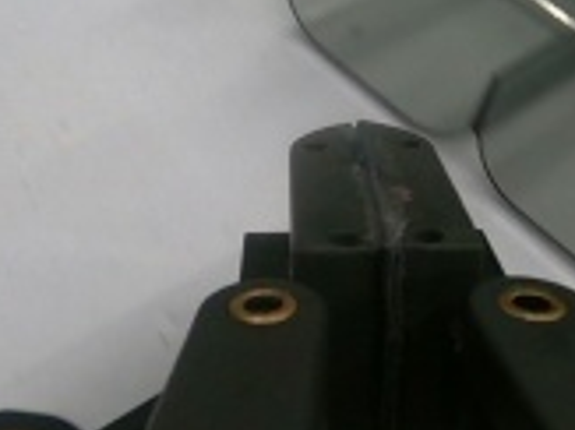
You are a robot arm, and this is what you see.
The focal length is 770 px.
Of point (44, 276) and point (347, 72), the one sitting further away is point (347, 72).
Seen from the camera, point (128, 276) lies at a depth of 14 centimeters.
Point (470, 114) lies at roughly 15 centimeters from the camera.
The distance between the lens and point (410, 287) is 8 centimeters.
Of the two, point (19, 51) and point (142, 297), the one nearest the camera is point (142, 297).
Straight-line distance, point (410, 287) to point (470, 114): 8 centimeters.
